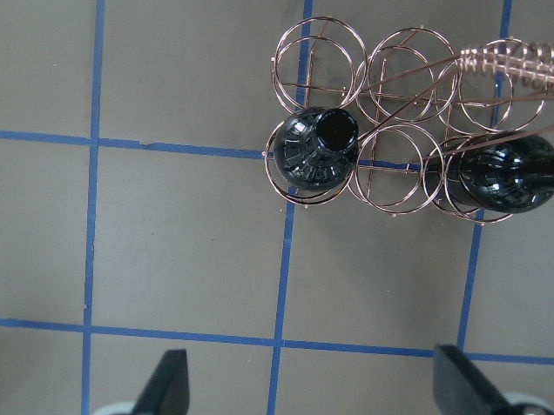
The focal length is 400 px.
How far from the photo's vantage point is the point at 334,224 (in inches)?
19.89

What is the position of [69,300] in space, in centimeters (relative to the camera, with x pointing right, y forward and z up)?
(-26.4, 51.3, -11.8)

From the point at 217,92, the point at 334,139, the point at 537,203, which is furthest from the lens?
the point at 217,92

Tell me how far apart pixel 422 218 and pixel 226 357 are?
0.31m

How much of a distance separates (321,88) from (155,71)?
0.655 ft

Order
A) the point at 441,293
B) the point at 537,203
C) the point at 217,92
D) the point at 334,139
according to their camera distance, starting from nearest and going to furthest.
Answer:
the point at 334,139
the point at 537,203
the point at 217,92
the point at 441,293

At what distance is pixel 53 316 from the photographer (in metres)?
0.52

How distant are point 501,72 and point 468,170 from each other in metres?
0.20

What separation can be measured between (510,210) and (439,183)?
0.07 meters

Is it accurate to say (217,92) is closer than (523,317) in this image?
Yes

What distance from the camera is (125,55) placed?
0.48 meters

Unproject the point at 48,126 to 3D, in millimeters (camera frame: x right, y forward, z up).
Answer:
(-276, 486, 98)

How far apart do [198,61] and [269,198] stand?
185 millimetres

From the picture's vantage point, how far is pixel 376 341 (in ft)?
1.72

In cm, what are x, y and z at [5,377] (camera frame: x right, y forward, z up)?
(-35.4, 52.6, -22.2)

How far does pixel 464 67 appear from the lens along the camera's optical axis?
0.593 feet

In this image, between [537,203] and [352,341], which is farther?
[352,341]

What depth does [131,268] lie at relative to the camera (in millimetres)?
509

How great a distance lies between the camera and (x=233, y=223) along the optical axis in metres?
0.50

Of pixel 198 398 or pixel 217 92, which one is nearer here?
pixel 217 92

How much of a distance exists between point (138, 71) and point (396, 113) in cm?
30.7

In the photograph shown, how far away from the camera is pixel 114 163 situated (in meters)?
0.49

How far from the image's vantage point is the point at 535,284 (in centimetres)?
51.7
